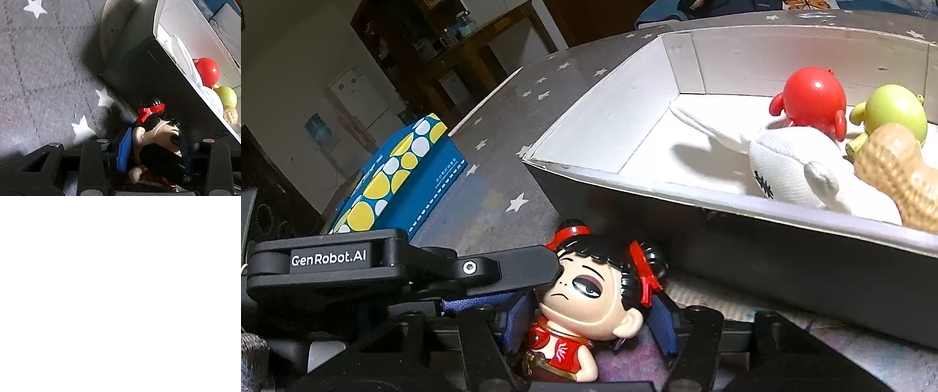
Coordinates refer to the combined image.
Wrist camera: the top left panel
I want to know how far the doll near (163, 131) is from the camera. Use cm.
around 16.1 cm
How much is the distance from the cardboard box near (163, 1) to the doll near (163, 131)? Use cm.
around 13.7 cm
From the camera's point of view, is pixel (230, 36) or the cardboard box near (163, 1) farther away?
pixel (230, 36)
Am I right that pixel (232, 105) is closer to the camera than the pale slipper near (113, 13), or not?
no
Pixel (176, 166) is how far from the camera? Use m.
around 0.134 m
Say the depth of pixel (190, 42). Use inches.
around 13.9 in
